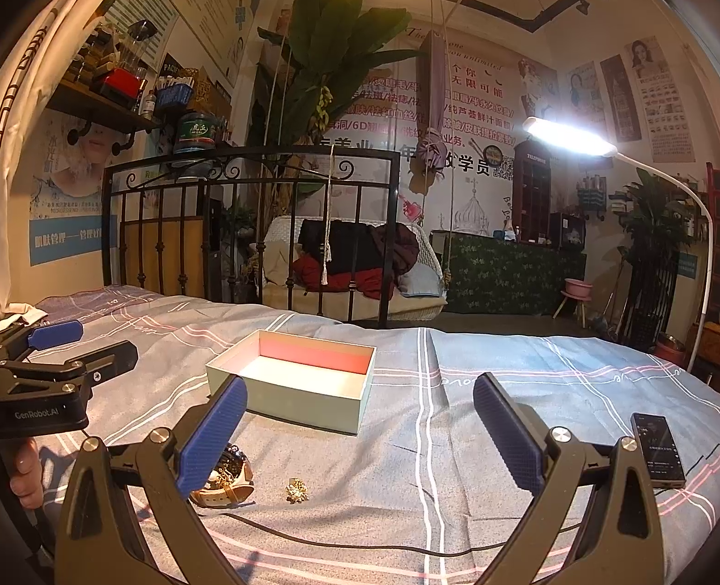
camera to the spot at (x=592, y=361) distance pls
Measure in meters. -> About 0.43 m
Are the camera and the big leafy plant at (x=340, y=55) more than 3 m apart? -> No
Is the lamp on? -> Yes, the lamp is lit.
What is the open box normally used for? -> Holding or storing things
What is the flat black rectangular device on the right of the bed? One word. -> Phone
Between the big leafy plant at (x=340, y=55) and the white gooseneck floor lamp at (x=571, y=138), how far is it? Measure in meters. -> About 1.96 m
distance from camera to the spot at (x=264, y=123)? Measure in meters. -> About 2.16 m
